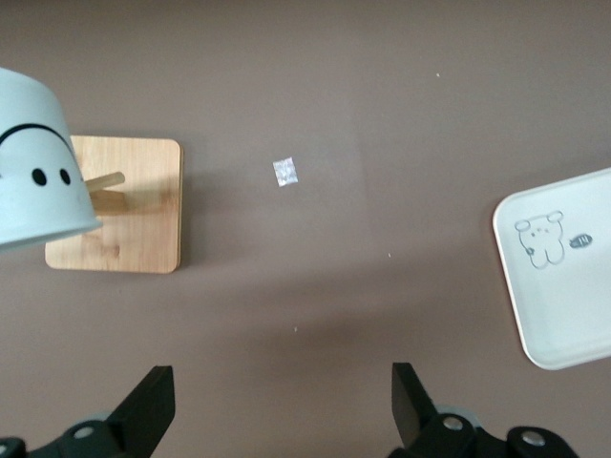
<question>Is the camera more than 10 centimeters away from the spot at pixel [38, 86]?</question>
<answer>yes</answer>
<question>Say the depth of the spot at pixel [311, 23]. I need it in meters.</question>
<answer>0.440</answer>
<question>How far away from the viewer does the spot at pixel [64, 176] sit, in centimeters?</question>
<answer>19.6</answer>
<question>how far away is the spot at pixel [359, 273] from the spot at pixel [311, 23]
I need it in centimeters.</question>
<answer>30.6</answer>
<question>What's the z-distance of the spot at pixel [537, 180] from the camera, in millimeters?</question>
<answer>446</answer>
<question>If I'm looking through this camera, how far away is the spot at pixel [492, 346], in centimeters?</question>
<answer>45.3</answer>
